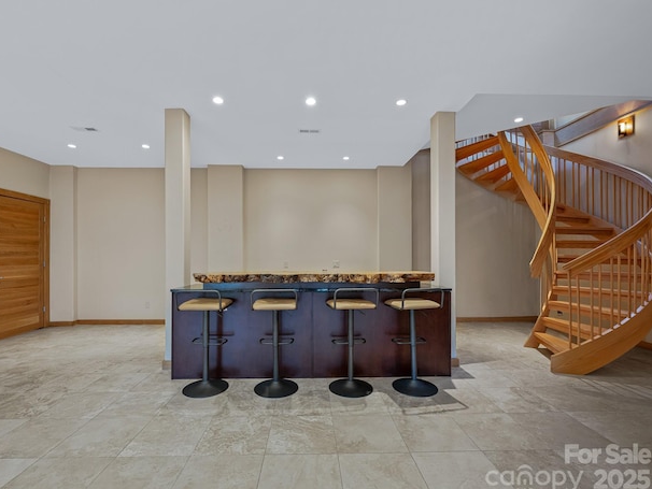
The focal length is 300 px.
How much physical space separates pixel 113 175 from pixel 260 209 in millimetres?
2856

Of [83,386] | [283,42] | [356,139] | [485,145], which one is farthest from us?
[485,145]

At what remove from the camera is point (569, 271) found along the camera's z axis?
328cm

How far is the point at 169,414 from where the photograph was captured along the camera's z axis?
248cm

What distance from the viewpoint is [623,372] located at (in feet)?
10.6

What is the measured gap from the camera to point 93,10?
6.96 ft

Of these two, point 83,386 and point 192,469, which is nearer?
point 192,469

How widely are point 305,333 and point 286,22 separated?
2741 millimetres

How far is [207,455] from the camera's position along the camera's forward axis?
6.38 ft

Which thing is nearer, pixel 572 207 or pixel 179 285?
pixel 179 285

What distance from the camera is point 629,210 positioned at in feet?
13.9

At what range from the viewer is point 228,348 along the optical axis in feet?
10.6

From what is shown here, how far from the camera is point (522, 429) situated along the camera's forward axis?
7.16 feet

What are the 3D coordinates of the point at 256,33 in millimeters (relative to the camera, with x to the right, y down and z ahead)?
(-523, -1595, 2338)

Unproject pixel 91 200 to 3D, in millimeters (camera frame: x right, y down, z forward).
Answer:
(-4413, -829, 5836)

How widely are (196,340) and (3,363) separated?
2.76m

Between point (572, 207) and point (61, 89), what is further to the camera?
point (572, 207)

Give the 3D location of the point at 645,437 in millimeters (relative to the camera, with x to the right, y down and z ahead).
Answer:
(2233, 1355, 2062)

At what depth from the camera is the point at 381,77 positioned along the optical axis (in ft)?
9.47

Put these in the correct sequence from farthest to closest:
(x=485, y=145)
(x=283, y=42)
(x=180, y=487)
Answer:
(x=485, y=145)
(x=283, y=42)
(x=180, y=487)

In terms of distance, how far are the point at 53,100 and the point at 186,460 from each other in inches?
151

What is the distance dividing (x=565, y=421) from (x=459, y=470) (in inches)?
45.4

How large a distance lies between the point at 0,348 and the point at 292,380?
4.36m
